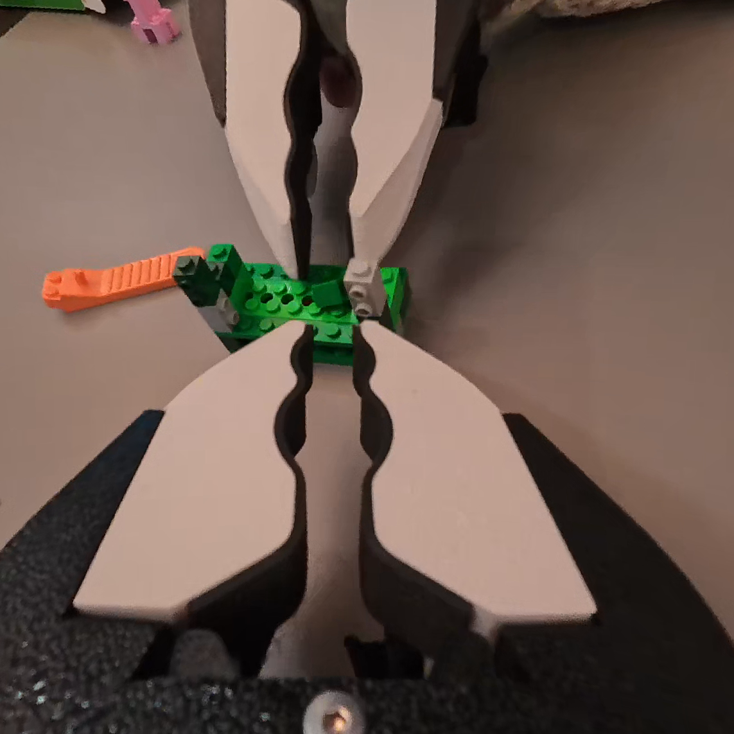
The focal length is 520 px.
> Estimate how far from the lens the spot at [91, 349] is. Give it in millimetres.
~208 mm
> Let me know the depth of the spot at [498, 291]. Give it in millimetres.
~188 mm
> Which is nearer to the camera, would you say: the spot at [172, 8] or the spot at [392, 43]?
The spot at [392, 43]
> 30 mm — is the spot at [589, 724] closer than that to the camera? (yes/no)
No
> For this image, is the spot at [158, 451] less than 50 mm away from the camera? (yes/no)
No
